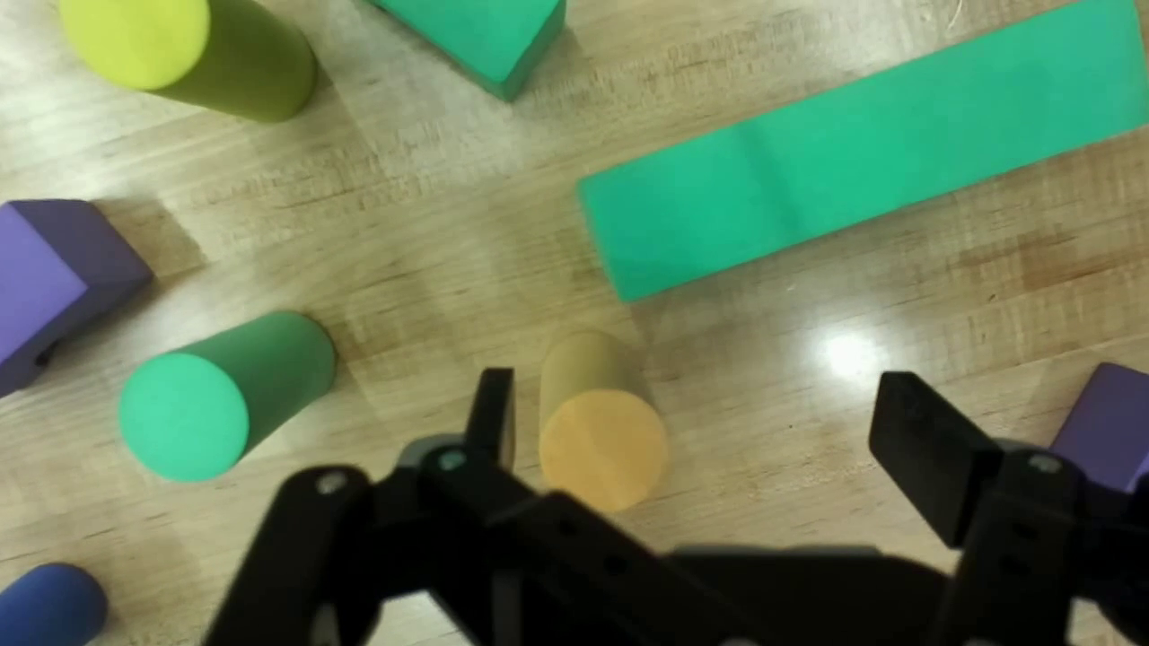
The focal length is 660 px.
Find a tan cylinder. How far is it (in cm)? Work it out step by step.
Position in the image: (604, 454)
Edge pixels: (541, 421), (662, 421)
Apparent size = 662 - 541 = 121 px
Physical size ≈ 3.4 cm
Distance = focal length * physical size / apparent size = 660 * 3.4 / 121 = 18.5 cm
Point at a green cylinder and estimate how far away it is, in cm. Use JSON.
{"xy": [217, 391], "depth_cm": 18.7}
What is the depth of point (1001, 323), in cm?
26.1
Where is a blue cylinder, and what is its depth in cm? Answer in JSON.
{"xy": [54, 604], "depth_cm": 25.7}
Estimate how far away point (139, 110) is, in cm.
24.4
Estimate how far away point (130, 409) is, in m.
0.188
